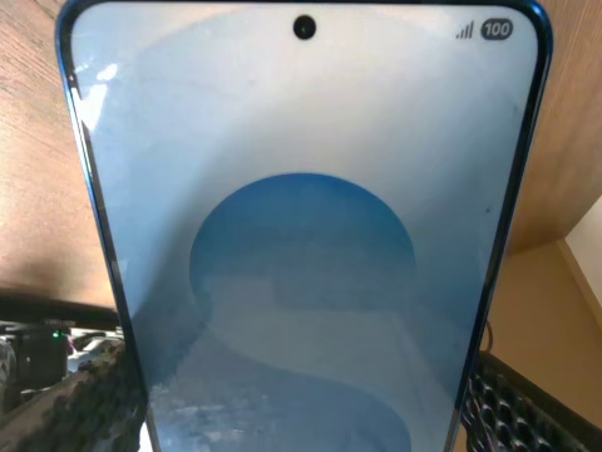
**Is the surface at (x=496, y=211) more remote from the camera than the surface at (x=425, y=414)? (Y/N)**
N.

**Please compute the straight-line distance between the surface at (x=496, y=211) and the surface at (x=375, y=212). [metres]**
About 0.022 m.

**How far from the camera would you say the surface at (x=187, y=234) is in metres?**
About 0.078 m.

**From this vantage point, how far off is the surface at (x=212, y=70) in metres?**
About 0.066 m.

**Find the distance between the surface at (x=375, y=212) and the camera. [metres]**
About 0.075 m.

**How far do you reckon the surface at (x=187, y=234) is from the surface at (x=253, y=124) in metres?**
About 0.025 m.

